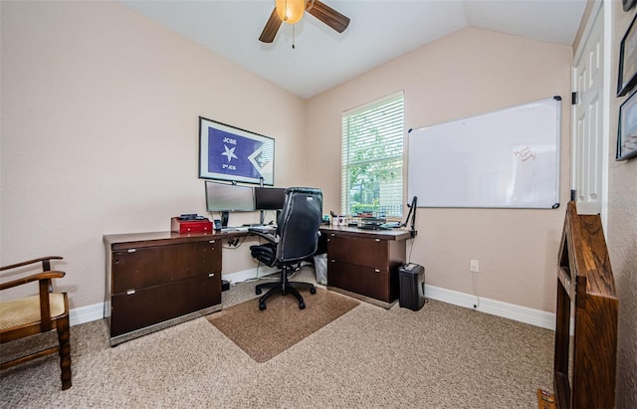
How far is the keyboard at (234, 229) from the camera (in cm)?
257.1
